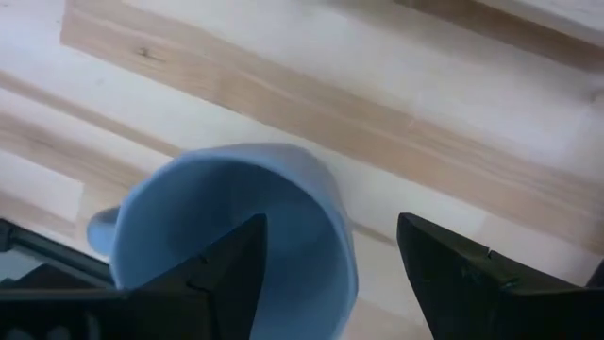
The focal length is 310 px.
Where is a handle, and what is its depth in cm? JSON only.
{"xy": [101, 225], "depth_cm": 12.8}
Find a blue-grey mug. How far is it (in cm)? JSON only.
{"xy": [225, 183], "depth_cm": 19.4}
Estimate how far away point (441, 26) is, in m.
0.168
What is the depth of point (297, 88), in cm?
18.5
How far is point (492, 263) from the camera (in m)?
0.067
